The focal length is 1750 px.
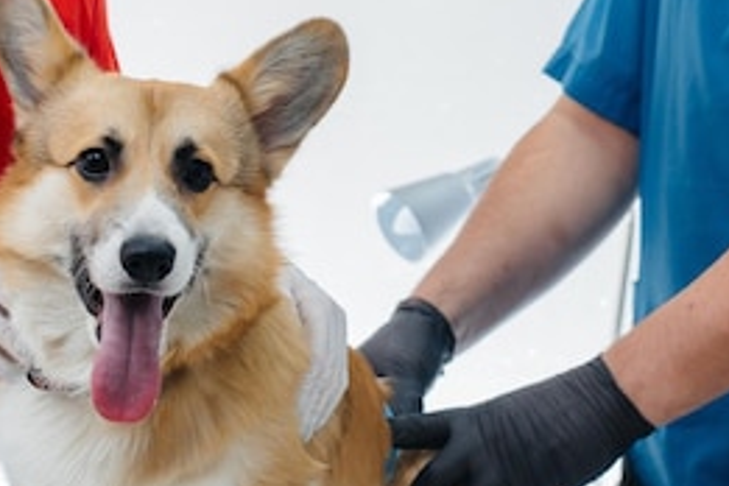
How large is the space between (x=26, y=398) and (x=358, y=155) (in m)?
1.81

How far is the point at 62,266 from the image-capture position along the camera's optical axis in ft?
4.38

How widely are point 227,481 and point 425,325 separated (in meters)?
0.46

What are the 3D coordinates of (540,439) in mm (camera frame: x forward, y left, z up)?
(1483, -148, -165)

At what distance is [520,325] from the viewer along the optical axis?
3.13 m

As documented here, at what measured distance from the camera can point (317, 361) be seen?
140 cm

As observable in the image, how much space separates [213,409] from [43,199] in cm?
21

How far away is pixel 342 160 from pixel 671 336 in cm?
174

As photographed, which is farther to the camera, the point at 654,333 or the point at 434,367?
the point at 434,367

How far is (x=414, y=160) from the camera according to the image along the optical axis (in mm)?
3153

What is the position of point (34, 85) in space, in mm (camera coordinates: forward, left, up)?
(1413, 268, 128)

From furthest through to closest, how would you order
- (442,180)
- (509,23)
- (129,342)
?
(509,23) → (442,180) → (129,342)

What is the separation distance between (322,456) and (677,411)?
306 mm

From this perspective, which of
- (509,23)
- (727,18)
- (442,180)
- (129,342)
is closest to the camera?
(129,342)

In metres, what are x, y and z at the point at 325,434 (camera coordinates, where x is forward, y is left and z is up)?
(1.41, 0.03, -0.15)

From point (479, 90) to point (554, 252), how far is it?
1.34 m

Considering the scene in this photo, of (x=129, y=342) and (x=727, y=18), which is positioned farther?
(x=727, y=18)

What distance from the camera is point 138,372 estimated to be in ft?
4.17

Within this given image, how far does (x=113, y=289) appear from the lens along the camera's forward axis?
1.25m

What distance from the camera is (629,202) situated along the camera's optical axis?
6.15 ft

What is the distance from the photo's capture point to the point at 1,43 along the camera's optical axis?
1399 millimetres

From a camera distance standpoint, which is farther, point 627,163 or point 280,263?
point 627,163

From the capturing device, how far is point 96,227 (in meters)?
1.30
